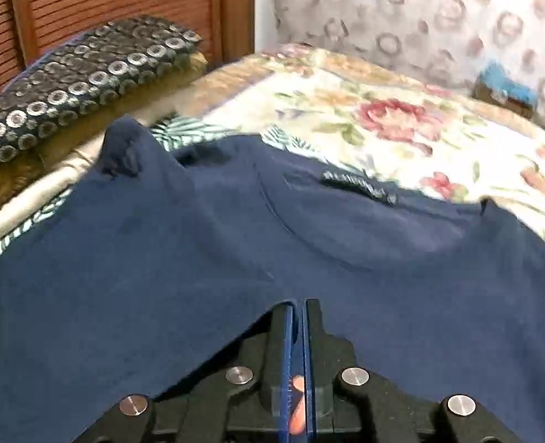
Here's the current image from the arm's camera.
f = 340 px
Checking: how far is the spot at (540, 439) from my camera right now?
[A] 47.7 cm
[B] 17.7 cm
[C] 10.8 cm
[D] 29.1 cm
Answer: C
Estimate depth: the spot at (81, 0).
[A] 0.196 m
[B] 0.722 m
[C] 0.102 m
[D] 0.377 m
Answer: B
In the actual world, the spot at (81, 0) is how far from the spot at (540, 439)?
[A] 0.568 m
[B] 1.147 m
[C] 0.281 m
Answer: B
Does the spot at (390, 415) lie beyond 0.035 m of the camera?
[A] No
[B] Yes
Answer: B
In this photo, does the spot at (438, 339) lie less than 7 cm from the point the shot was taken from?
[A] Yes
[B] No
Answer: B
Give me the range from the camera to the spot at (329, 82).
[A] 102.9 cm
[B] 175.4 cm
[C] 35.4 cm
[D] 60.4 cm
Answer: A
